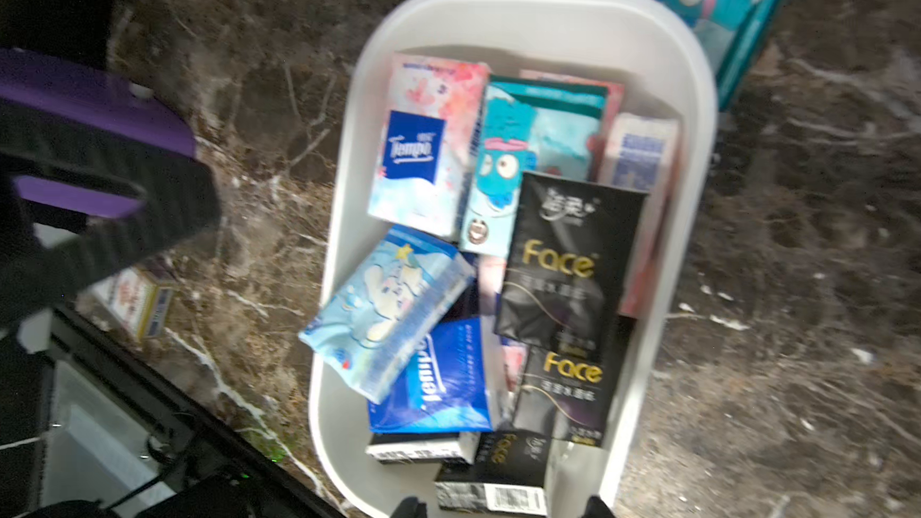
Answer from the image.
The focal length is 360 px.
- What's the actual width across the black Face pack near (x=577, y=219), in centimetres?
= 4.4
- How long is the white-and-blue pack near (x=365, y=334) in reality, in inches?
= 2.8
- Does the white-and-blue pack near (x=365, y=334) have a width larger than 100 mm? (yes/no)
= no
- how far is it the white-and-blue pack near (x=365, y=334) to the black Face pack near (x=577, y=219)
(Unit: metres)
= 0.099
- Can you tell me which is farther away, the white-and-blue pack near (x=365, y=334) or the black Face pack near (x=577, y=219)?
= white-and-blue pack
